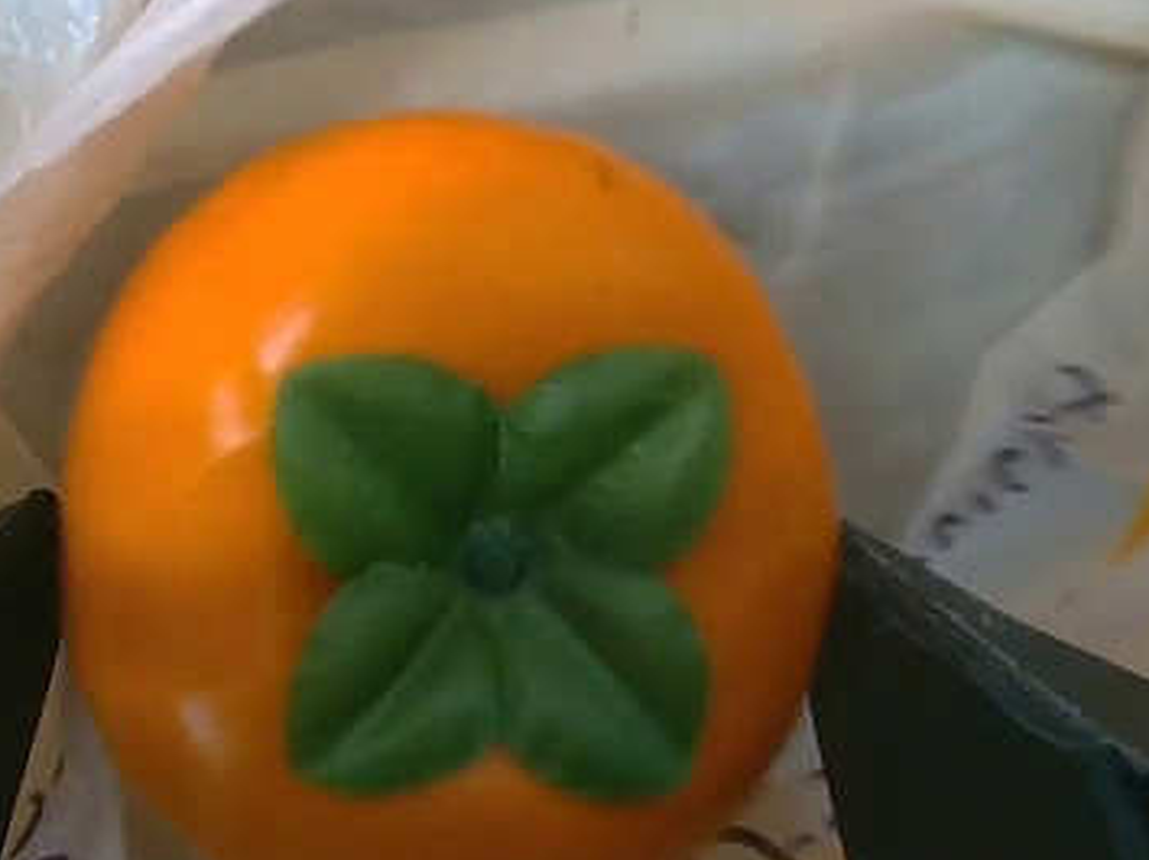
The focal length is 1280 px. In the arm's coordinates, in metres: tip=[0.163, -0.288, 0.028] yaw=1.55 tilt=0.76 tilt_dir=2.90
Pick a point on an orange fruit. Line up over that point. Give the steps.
Orange fruit: pixel (446, 527)
Going straight down, the gripper lands at: (428, 538)
Error right in the image ≈ -0.005 m
Error up in the image ≈ 0.011 m
Image right, in the arm's axes = (cos(yaw), sin(yaw)) = (cos(1.55), sin(1.55)) = (0.021, 1.000)
Image up, in the arm's axes = (-sin(yaw), cos(yaw)) = (-1.000, 0.021)
Move = error right × image right + error up × image up = -0.005 × (0.021, 1.000) + 0.011 × (-1.000, 0.021) = (-0.011, -0.005) m
New position = tip + move = (0.163, -0.288) + (-0.011, -0.005) = (0.152, -0.293) m
Length of the move = √((-0.011)² + (-0.005)²) = 0.012 m
Lined up already (within 0.02 m)? 0.012 < 0.02, so yes
